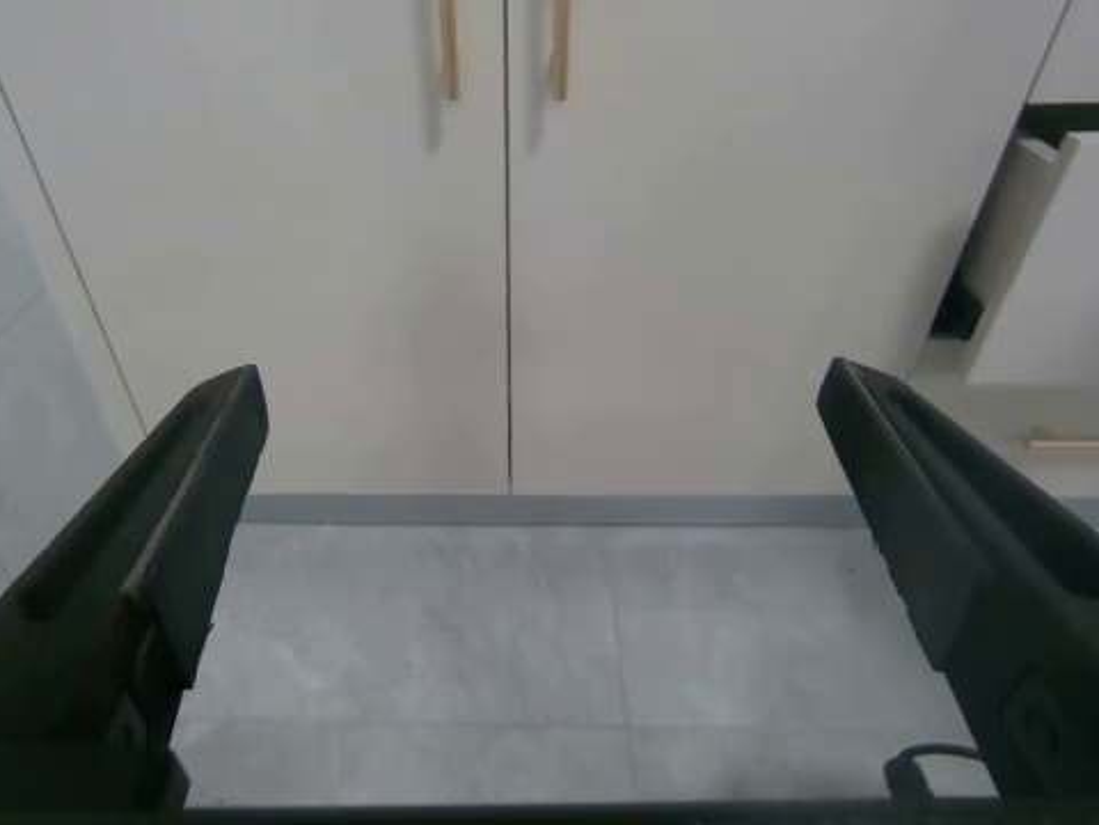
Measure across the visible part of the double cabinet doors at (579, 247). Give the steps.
Physical span ≈ 82.0 cm
Opposite edges: (74, 247), (955, 247)
Span in pixels = 955 − 74 = 881 px
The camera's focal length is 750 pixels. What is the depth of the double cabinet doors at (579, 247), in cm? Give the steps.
Depth = focal length × physical span ÷ span in pixels = 750 × 82.0 ÷ 881 = 69.8 cm
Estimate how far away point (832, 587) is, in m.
0.94
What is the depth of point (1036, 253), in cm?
61.0
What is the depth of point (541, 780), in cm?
77.5
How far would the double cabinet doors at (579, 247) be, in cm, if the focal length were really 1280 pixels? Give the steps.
Depth = focal length × physical span ÷ span in pixels = 1280 × 82.0 ÷ 881 = 119.1 cm
